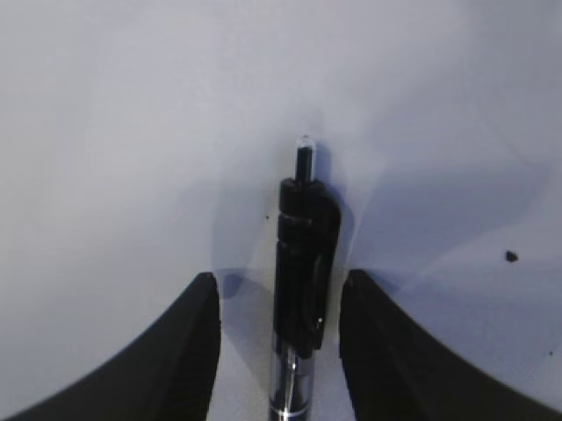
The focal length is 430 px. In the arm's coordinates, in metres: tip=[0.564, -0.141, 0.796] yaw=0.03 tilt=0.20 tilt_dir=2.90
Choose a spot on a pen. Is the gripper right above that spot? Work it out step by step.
Pen: at (299, 289)
Where the gripper would land: (278, 284)
Offset right in the picture ~ 0.006 m
Offset up in the picture ~ 0.003 m
Picture right, in the arm's axes = (cos(yaw), sin(yaw)) = (cos(0.03), sin(0.03)) = (1.000, 0.030)
Picture up, in the arm's axes = (-sin(yaw), cos(yaw)) = (-0.030, 1.000)
Move = offset right * picture right + offset up * picture up = 0.006 * (1.000, 0.030) + 0.003 * (-0.030, 1.000) = (0.006, 0.003) m
Target = tip + move = (0.564, -0.141) + (0.006, 0.003) = (0.570, -0.138) m
Distance to move = sqrt(0.006**2 + 0.003**2) = 0.007 m
Lined up (within 0.02 m)? 0.007 < 0.02, so yes
